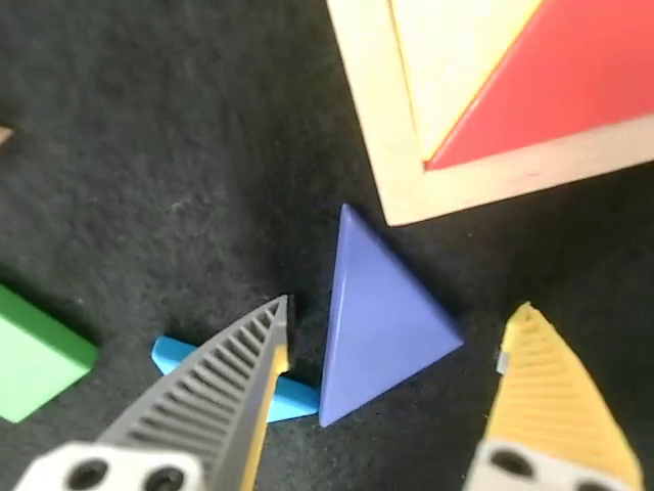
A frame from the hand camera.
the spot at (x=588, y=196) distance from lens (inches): 4.1
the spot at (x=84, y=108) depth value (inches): 3.7
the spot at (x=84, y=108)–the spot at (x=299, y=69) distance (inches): 1.7
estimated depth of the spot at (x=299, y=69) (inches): 3.5
